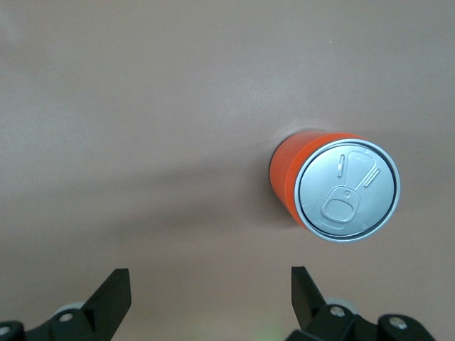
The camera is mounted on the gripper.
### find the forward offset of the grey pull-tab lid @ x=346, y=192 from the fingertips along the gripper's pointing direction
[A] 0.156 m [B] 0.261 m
B

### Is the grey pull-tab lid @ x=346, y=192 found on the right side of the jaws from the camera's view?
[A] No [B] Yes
B

